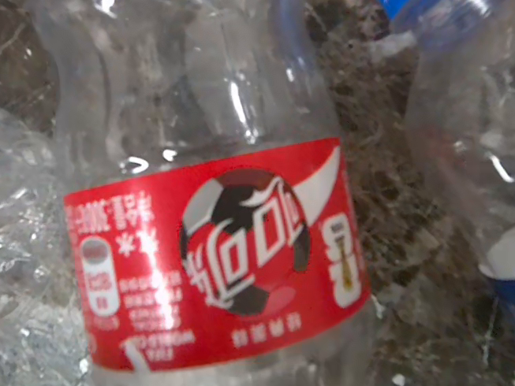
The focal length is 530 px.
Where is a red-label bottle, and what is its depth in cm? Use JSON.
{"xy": [210, 148], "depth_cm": 9.1}
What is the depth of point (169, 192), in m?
0.09
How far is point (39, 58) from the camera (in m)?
0.16
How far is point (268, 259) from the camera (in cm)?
9.0
